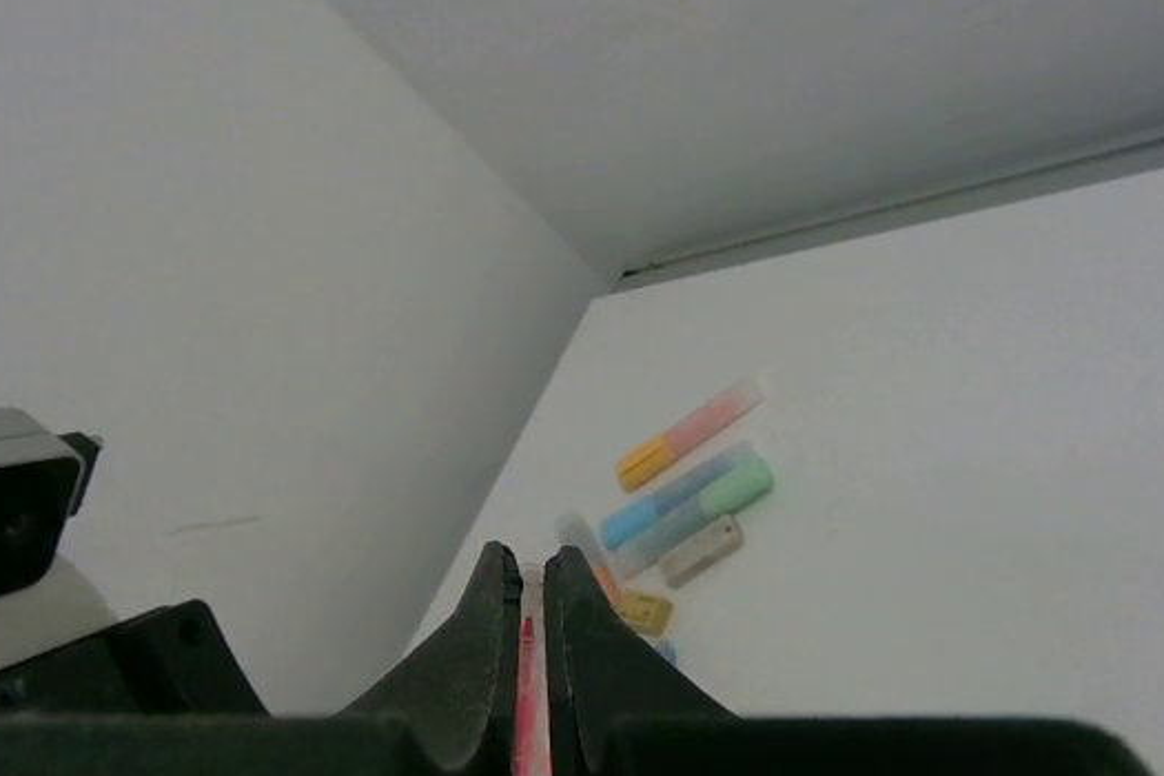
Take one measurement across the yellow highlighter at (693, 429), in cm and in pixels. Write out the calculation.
True size ≈ 11.5 cm
Endpoints: (619, 479), (760, 386)
Size in pixels = √((760 - 619)² + (479 - 386)²) = 169 px
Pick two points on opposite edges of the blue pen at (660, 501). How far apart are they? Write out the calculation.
True size ≈ 11.7 cm
Endpoints: (601, 539), (750, 444)
Size in pixels = √((750 - 601)² + (539 - 444)²) = 177 px
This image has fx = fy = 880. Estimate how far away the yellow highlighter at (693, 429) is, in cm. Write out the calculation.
Distance from the camera = focal length × true size / size in pixels = 880 × 11.5 / 169 = 59.9 cm
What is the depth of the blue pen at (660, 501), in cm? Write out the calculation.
Distance from the camera = focal length × true size / size in pixels = 880 × 11.7 / 177 = 58.2 cm
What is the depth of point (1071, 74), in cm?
51.9
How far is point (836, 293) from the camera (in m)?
0.589
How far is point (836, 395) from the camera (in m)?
0.531
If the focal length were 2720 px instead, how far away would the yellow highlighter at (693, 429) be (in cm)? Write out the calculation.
Distance from the camera = focal length × true size / size in pixels = 2720 × 11.5 / 169 = 185.1 cm
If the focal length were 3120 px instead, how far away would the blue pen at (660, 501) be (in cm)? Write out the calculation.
Distance from the camera = focal length × true size / size in pixels = 3120 × 11.7 / 177 = 206.2 cm
